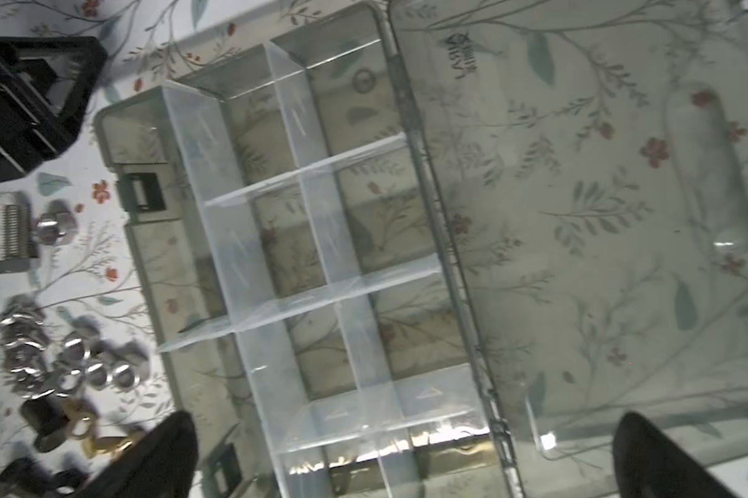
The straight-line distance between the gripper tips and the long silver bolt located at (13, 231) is 38.5 centimetres.
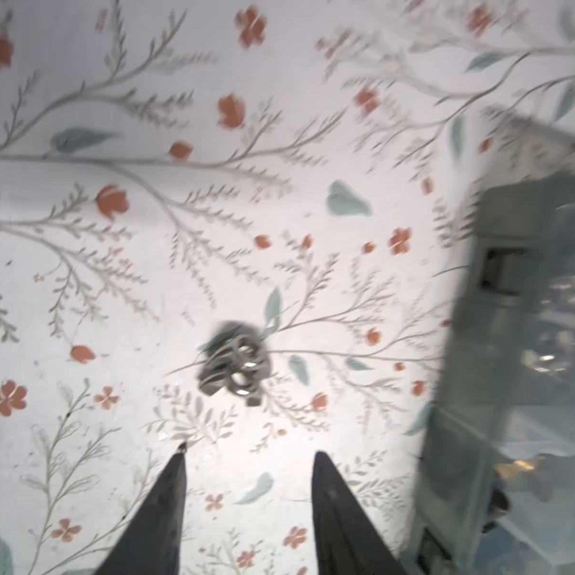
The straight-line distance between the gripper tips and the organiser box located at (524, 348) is 18.0 centimetres.
